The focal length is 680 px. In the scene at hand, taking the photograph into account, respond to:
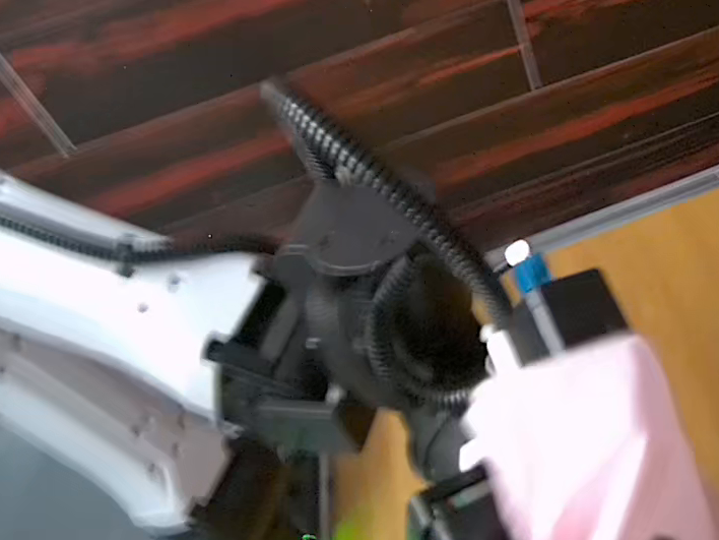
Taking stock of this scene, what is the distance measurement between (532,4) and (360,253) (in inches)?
19.19

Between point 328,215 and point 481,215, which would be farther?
point 481,215

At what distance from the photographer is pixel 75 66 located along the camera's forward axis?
2.316ft

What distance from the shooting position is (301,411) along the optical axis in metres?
0.342

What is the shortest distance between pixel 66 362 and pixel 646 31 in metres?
0.592

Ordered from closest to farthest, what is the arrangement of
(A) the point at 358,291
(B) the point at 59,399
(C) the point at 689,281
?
1. (A) the point at 358,291
2. (B) the point at 59,399
3. (C) the point at 689,281

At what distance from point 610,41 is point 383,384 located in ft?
1.766

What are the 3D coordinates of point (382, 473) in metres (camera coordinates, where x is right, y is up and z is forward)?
(0.028, -0.176, 0.683)

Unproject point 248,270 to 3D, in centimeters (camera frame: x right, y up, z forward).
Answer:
(-5.0, 0.2, 36.4)

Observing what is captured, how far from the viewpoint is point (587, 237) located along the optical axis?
75.7 cm

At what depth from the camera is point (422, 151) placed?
77.4 cm

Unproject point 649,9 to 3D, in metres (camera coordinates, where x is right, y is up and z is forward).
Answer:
(0.307, 0.262, 0.663)

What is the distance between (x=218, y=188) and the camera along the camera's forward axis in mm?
799

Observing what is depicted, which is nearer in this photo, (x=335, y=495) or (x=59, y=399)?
(x=59, y=399)

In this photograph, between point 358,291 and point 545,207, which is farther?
point 545,207

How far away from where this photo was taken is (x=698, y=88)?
726mm

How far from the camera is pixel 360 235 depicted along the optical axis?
28.6 cm

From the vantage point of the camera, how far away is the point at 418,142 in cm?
76.7

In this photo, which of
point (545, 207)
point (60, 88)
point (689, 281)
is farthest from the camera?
point (545, 207)

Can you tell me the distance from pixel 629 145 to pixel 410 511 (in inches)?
25.03

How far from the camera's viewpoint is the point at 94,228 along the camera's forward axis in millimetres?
400

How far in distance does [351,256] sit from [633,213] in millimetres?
597

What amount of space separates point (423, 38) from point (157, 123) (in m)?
0.274
